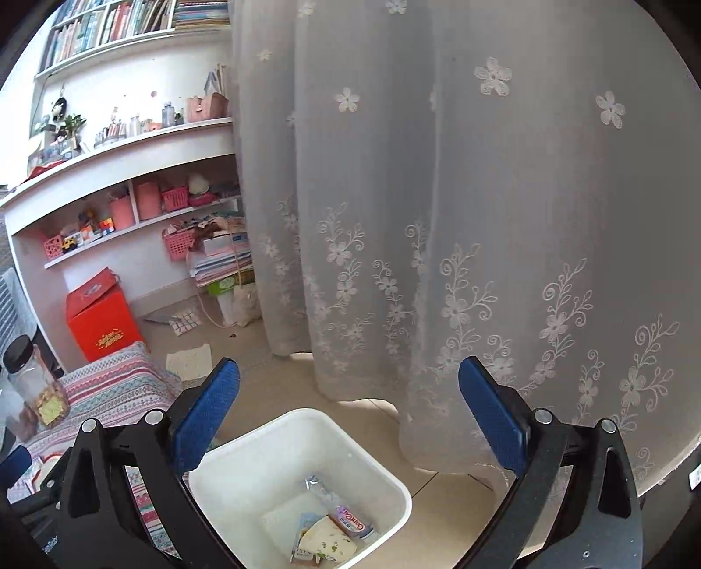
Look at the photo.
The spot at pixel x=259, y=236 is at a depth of 641 mm.
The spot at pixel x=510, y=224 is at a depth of 216 mm.
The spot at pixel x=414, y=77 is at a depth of 286 mm.
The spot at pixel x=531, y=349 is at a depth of 259 mm.
